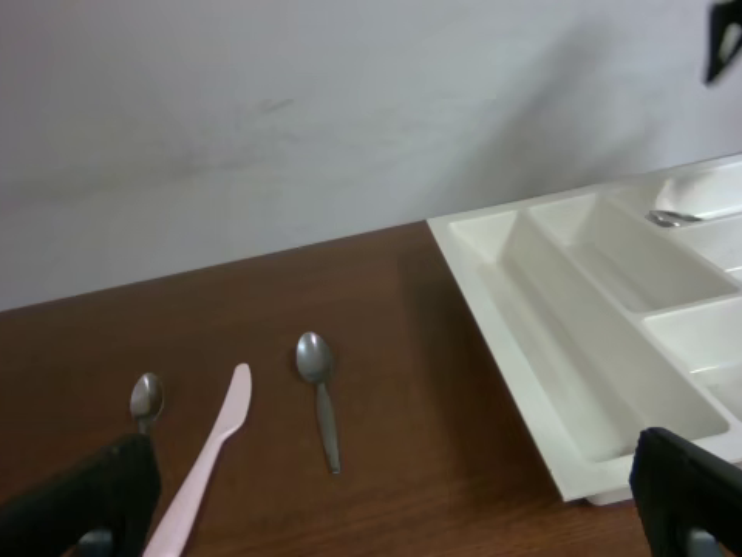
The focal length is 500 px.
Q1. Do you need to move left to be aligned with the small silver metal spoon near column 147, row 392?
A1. yes

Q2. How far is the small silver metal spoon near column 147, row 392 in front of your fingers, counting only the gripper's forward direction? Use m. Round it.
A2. ~0.25 meters

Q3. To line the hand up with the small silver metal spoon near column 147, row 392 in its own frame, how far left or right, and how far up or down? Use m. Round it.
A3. left: 0.20 meters, down: 0.18 meters

